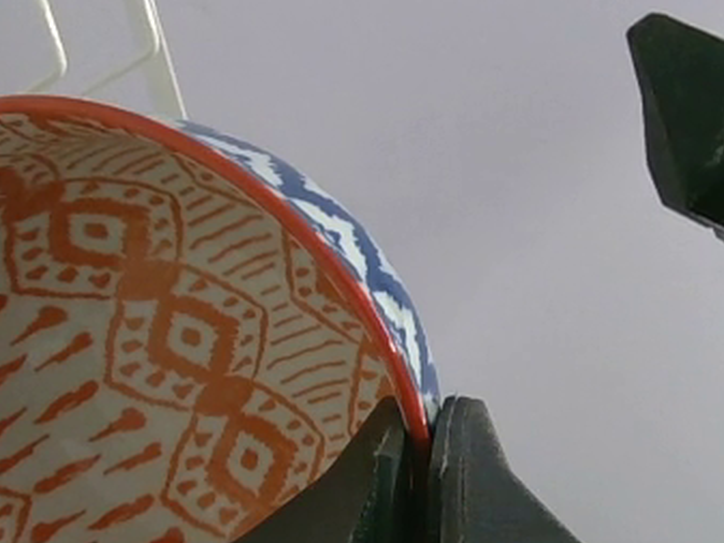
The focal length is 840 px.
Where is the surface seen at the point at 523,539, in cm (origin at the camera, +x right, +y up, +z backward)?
(1.6, -2.7, -8.2)

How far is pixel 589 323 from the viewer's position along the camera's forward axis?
0.660 meters

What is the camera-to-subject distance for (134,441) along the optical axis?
0.630ft

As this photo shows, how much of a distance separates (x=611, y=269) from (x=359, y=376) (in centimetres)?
52.0

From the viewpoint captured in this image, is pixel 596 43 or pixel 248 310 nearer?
pixel 248 310

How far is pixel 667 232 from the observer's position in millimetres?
644

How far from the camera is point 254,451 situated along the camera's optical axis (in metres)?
0.185

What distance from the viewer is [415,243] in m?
0.640

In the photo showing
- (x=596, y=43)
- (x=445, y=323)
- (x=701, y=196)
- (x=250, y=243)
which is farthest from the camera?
(x=445, y=323)

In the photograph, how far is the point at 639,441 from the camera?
69.1 centimetres

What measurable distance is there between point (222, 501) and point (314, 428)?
0.028 meters

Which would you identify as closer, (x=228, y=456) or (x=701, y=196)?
(x=228, y=456)

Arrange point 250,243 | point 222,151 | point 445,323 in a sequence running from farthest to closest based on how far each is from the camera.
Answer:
point 445,323 > point 250,243 > point 222,151

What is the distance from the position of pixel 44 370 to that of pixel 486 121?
475 mm

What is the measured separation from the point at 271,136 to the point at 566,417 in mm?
324

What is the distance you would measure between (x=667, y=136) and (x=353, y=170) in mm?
356

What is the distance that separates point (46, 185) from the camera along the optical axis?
0.167 meters

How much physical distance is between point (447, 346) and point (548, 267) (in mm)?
101

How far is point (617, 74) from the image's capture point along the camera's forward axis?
0.612 meters

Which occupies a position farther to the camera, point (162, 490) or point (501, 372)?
point (501, 372)

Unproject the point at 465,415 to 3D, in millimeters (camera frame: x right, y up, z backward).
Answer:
(16, -22, -129)

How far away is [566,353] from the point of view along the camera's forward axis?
66.7 cm

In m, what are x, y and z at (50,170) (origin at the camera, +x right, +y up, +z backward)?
(-0.057, 0.018, -0.164)
